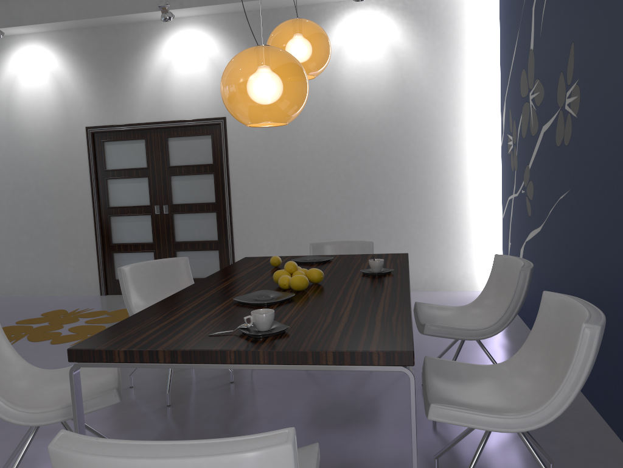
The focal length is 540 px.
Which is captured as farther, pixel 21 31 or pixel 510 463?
pixel 21 31

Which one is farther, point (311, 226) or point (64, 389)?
point (311, 226)

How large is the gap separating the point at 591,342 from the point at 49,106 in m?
6.58

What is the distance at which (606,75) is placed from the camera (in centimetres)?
259

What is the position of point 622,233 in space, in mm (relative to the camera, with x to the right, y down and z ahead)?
(1421, -1, 2468)

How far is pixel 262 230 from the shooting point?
626cm

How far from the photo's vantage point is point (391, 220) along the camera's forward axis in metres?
5.99

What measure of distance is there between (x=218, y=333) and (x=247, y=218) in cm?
445

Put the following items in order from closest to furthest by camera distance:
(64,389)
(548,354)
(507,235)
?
(548,354), (64,389), (507,235)

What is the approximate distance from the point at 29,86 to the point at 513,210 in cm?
573

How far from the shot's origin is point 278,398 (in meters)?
3.24

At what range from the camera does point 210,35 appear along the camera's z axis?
6111 mm

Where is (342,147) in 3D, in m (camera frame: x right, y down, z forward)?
(0.35, -0.96, 6.00)

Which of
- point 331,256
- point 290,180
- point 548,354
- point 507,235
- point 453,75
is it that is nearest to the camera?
point 548,354

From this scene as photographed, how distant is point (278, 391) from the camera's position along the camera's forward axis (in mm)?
3356

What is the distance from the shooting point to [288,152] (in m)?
6.11

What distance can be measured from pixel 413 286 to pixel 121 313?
3.16 metres

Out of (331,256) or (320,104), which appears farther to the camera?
(320,104)

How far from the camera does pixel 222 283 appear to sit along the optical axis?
281cm

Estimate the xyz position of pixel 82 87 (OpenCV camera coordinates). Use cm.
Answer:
(-273, -175, 644)

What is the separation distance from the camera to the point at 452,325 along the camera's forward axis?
299cm

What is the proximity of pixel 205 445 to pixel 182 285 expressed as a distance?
2793 mm

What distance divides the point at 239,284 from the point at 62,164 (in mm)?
4800
